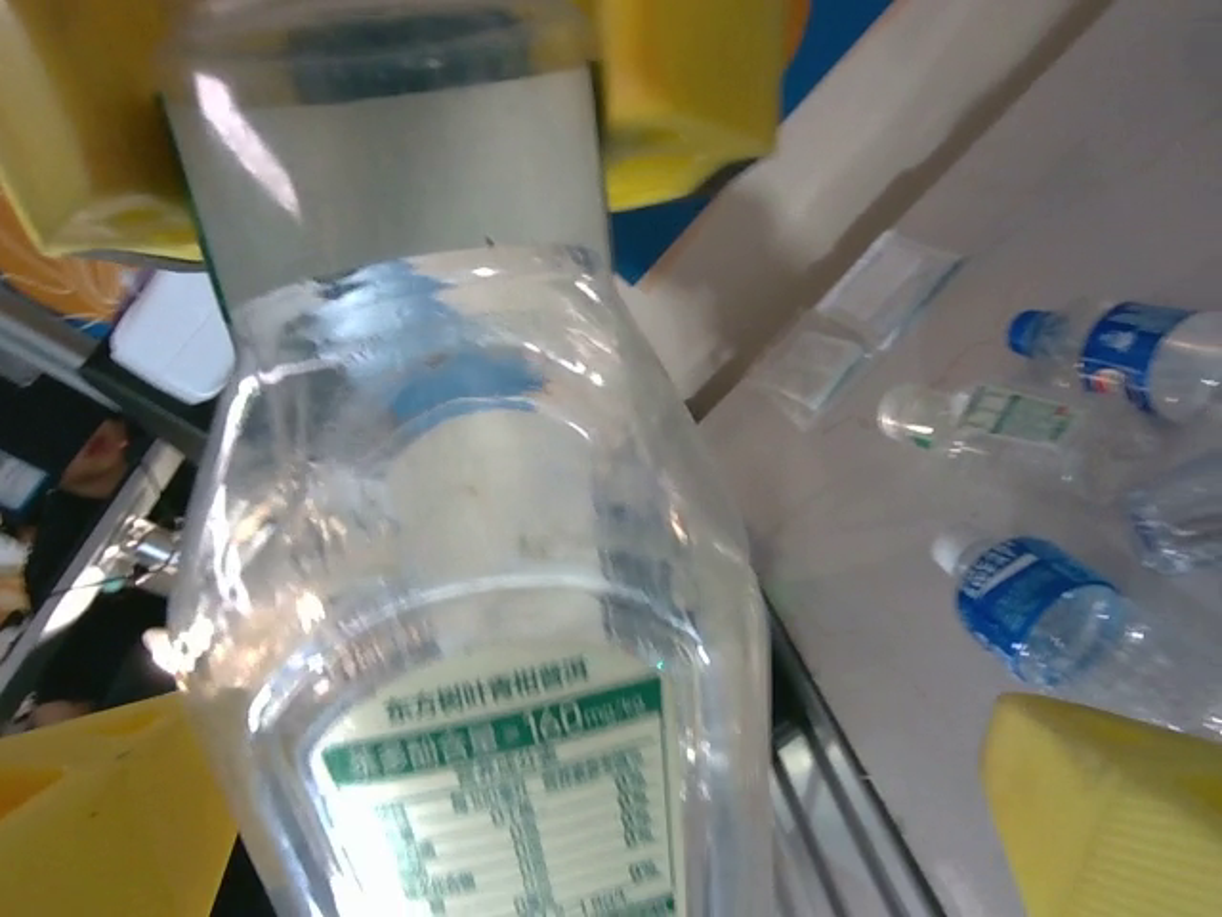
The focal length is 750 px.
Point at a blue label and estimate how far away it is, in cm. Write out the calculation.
Position in the image: (1121, 344)
Endpoints: (1112, 392), (1147, 307)
Size in pixels = √((1147 - 1112)² + (392 - 307)²) = 92 px
Real size ≈ 4.7 cm
Distance from the camera = focal length × real size / size in pixels = 750 × 4.7 / 92 = 38.3 cm
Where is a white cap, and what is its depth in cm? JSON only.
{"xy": [948, 553], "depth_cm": 42.2}
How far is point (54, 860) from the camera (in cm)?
6.3
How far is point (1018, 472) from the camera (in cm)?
46.6
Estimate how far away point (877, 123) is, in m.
0.711
